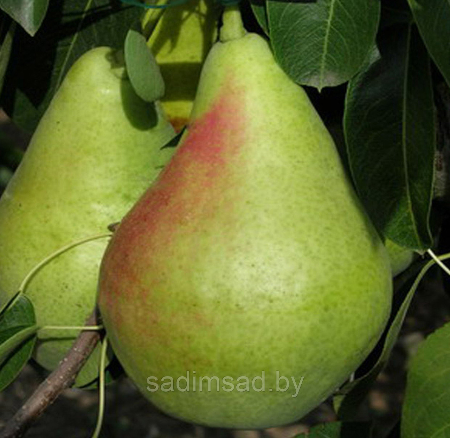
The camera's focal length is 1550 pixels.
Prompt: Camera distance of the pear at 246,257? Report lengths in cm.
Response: 42.0 cm

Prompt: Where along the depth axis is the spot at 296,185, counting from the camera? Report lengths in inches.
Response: 17.3 in

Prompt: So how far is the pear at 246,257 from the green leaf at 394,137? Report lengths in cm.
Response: 6.0 cm

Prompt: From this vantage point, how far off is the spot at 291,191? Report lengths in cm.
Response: 43.6 cm

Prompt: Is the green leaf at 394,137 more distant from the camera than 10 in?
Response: yes

